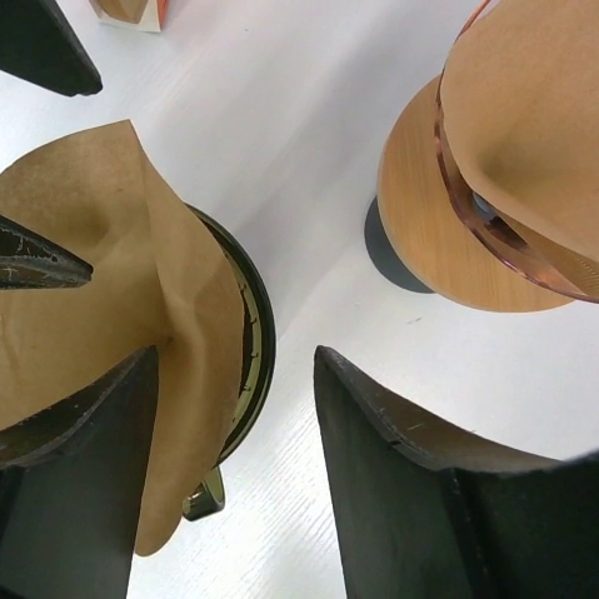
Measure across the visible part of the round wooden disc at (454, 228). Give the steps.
Real span ≈ 9.8 cm
Edges: (394, 128), (505, 312)
Span in the image = √((505 − 394)² + (312 − 128)²) = 215 px
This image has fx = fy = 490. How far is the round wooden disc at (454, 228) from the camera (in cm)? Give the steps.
Depth = focal length × real span ÷ span in the image = 490 × 9.8 ÷ 215 = 22.3 cm
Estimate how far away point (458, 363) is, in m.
0.35
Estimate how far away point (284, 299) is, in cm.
36.7
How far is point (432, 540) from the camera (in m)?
0.06
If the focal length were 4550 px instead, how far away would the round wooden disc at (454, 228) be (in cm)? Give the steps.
Depth = focal length × real span ÷ span in the image = 4550 × 9.8 ÷ 215 = 207.4 cm
